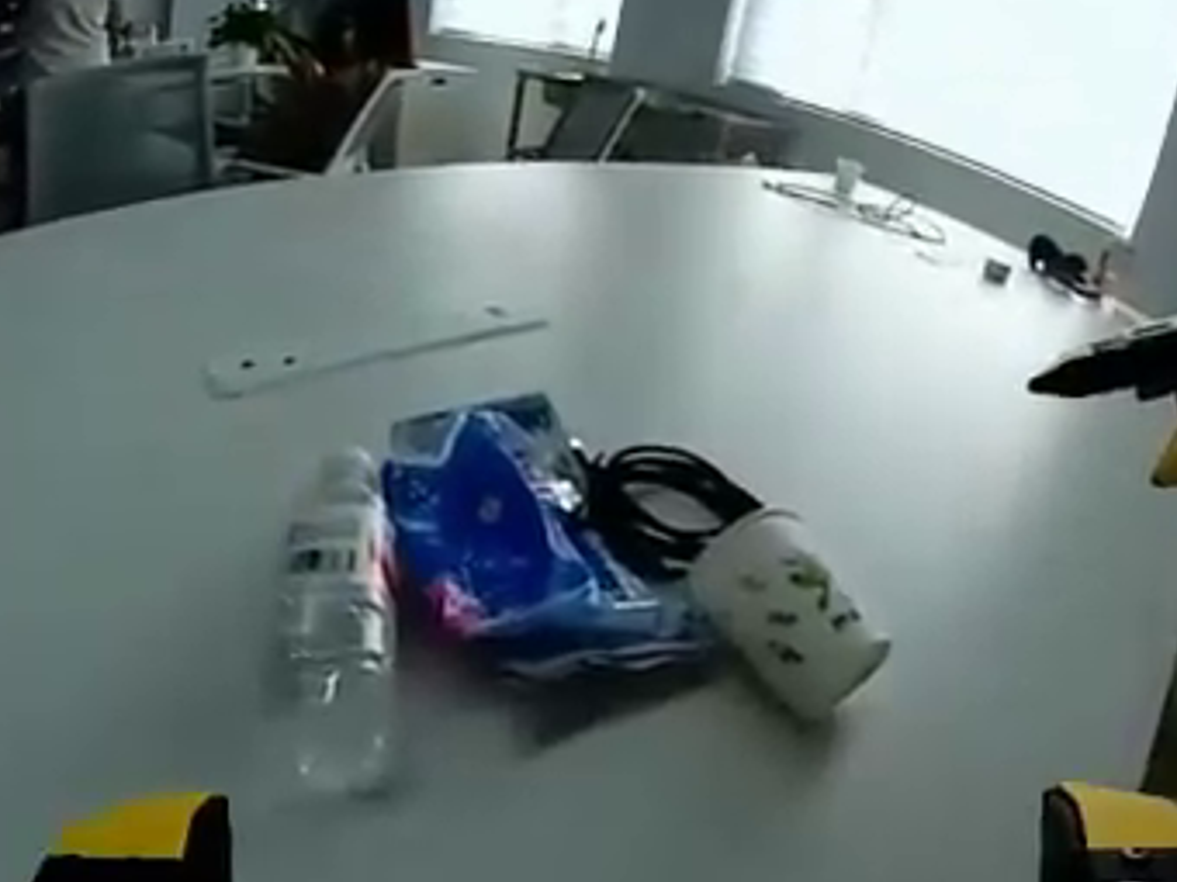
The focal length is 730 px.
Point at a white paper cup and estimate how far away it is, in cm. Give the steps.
Location: (766, 589)
Edge pixels: (725, 530), (848, 693)
Size in pixels = sqrt((848 - 725)**2 + (693 - 530)**2) = 204 px
True size ~ 9.3 cm
Distance = focal length * true size / size in pixels = 730 * 9.3 / 204 = 33.3 cm
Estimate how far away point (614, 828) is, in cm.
26.0
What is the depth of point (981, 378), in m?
0.762
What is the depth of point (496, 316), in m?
0.626
